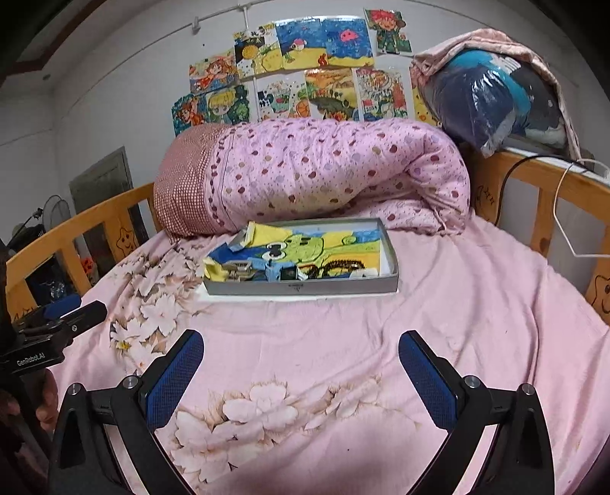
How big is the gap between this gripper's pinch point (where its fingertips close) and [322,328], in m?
0.19

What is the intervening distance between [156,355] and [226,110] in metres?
1.26

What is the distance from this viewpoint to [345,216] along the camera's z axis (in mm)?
591

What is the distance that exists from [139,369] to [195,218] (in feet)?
1.58

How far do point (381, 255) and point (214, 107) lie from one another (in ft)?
4.04

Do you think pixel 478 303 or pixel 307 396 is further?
pixel 478 303

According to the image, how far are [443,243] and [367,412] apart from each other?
0.38 meters

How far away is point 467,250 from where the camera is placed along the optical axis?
0.37 meters

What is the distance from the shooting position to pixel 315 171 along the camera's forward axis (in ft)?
1.64

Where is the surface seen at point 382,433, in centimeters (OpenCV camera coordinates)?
(7.4, 15.4, 16.4)

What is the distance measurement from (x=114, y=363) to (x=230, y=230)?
0.48 metres

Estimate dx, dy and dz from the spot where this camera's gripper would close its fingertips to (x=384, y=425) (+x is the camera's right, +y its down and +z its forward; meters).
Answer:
(0.076, 0.113, 0.042)

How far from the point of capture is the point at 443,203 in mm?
449

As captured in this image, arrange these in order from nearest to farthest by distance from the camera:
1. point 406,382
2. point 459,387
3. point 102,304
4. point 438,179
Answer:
point 459,387 < point 102,304 < point 406,382 < point 438,179

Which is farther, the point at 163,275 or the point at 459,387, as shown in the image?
the point at 163,275

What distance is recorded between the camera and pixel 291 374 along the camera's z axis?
253 millimetres

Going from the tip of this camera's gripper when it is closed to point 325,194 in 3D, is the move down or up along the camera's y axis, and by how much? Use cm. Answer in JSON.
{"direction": "up", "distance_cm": 19.9}

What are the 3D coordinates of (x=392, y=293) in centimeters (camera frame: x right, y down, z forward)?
(14.3, 4.3, 34.6)

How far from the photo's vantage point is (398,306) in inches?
12.44

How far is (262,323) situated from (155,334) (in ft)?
0.62

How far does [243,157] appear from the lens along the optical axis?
0.59 meters

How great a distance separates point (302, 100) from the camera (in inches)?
39.88

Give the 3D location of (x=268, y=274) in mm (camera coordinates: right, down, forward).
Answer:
(-55, 15, 393)

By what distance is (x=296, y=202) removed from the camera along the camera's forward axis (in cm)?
54.9

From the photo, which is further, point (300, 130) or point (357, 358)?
point (300, 130)

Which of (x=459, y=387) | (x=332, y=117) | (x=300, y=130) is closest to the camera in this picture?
(x=459, y=387)

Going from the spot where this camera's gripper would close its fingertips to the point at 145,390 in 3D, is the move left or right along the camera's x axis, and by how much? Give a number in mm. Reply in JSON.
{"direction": "left", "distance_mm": 55}
